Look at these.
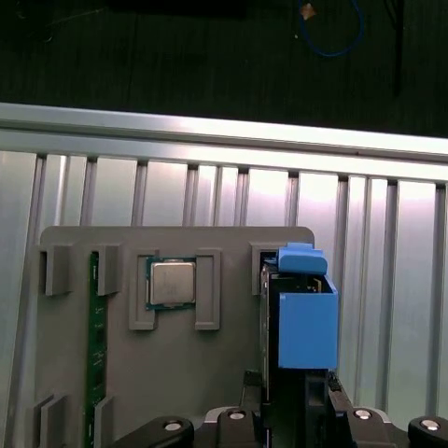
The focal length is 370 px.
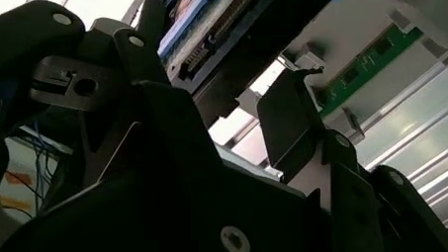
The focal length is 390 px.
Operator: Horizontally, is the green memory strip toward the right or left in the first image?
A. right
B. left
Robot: B.
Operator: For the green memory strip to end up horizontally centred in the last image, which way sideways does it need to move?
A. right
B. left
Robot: B.
